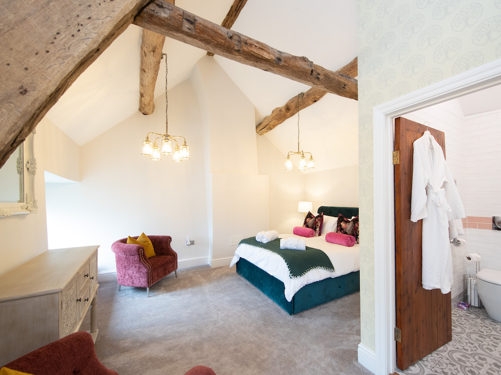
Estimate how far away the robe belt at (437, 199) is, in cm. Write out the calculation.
Opposite edges: (428, 184), (451, 211)
Physical size ≈ 27.3 cm
Size in pixels = √((451 − 428)² + (211 − 184)²) = 35 px
Focal length ≈ 220 px
Distance = focal length × physical size ÷ size in pixels = 220 × 27.3 ÷ 35 = 171.6 cm
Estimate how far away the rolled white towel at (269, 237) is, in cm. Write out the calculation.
Opposite edges: (257, 237), (278, 235)
Physical size ≈ 33.5 cm
Size in pixels = √((278 − 257)² + (237 − 235)²) = 21 px
Distance = focal length × physical size ÷ size in pixels = 220 × 33.5 ÷ 21 = 351.0 cm
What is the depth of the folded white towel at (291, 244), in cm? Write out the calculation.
Opposite edges: (280, 242), (305, 244)
Physical size ≈ 34.1 cm
Size in pixels = √((305 − 280)² + (244 − 242)²) = 25 px
Distance = focal length × physical size ÷ size in pixels = 220 × 34.1 ÷ 25 = 300.1 cm
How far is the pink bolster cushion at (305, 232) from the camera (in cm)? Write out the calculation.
Opposite edges: (293, 230), (314, 233)
Physical size ≈ 41.1 cm
Size in pixels = √((314 − 293)² + (233 − 230)²) = 21 px
Distance = focal length × physical size ÷ size in pixels = 220 × 41.1 ÷ 21 = 430.6 cm
